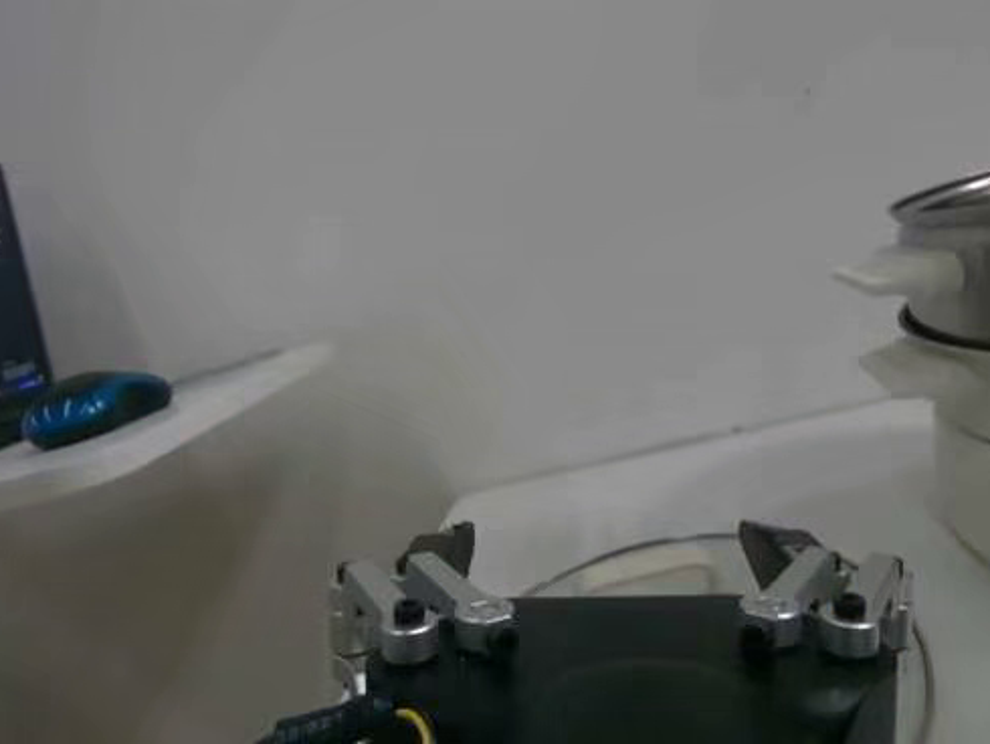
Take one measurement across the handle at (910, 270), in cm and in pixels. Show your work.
Actual size: about 6.9 cm
Edge pixels: (843, 267), (962, 274)
Apparent size = sqrt((962 - 843)^2 + (274 - 267)^2) = 119 px
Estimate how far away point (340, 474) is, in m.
0.763
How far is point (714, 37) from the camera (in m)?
0.628
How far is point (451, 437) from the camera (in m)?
0.744
